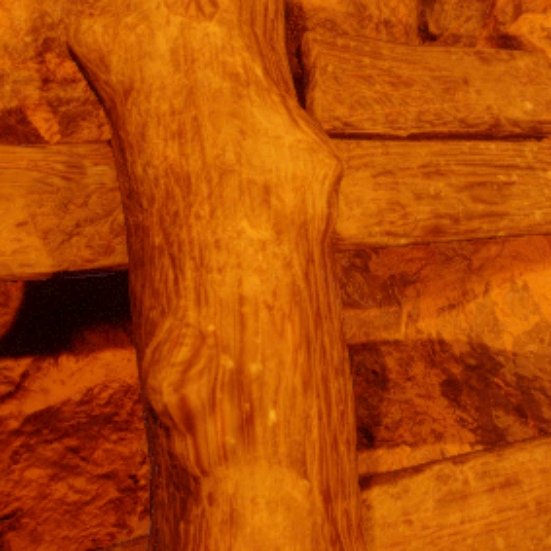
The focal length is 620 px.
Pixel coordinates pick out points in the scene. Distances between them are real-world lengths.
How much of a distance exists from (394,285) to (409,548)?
70cm

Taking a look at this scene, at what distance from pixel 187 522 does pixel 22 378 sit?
0.68 metres

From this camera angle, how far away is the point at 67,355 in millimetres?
1423

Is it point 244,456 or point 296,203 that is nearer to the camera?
point 244,456

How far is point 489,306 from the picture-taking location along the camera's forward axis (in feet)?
5.62

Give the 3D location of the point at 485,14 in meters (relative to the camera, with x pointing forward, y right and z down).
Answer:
(1.59, 0.58, -0.72)

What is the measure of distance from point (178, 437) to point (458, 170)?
932 mm

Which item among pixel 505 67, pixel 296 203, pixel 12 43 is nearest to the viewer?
pixel 296 203

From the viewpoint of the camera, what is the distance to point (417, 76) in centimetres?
145

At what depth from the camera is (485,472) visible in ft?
4.26

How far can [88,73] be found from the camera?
1022 millimetres

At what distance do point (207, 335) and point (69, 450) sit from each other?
29.3 inches

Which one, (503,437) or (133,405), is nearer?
(133,405)

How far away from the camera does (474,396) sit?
1.76 m

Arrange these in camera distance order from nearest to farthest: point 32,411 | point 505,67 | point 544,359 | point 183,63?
1. point 183,63
2. point 32,411
3. point 505,67
4. point 544,359

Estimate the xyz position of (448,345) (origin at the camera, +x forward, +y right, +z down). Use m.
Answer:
(1.76, 0.50, 0.19)

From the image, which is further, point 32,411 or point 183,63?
point 32,411

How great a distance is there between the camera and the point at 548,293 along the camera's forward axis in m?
1.67

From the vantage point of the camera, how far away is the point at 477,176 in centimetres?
144

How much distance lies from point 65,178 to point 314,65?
1.97ft

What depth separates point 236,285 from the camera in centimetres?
86

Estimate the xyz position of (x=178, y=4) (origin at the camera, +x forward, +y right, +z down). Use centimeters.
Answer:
(99, -15, -44)

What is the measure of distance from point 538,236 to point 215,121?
3.64ft
